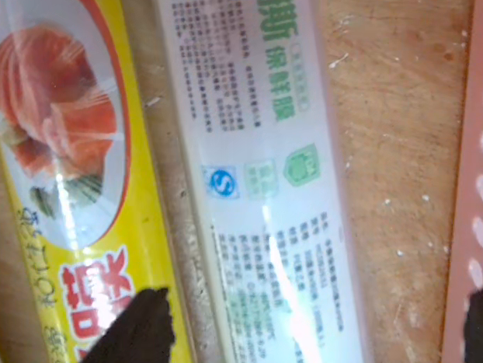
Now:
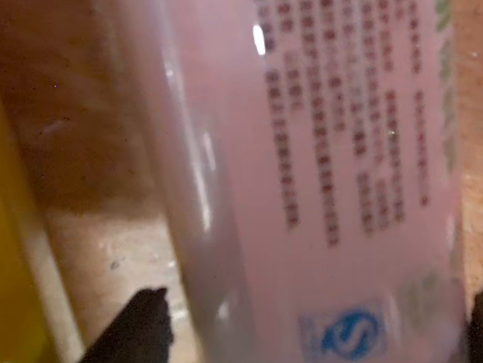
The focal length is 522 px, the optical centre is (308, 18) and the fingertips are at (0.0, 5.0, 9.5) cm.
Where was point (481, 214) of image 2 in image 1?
[412, 166]
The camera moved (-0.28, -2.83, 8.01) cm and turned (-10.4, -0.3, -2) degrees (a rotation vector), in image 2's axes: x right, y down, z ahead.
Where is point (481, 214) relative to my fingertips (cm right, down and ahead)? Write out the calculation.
In image 1: (412, 166)
Lens distortion: small
With the camera's turn undone = (412, 166) rotated by (10.4, 0.3, 2) degrees = (408, 71)
Disparity in y = 71 − 214 = -143 px
Pixels from centre = 71 − 18 = 53 px
Depth = (focal length × move down − pixels from centre × move ahead) ÷ disparity = (522 × (-2.83) − 53 × 8.01) ÷ (-143) = (-1477.26 − 424.53) ÷ (-143) = -1901.79 ÷ (-143) = 13.3 cm
Right of the camera ≈ 4.4 cm
Down from the camera ≈ 4.7 cm
Offset = (right, down, depth) − fingertips = (4.4, 4.7, 13.3) − (0.0, 5.0, 9.5) = (4.4, -0.3, 3.8) cm
Between the fingers? no
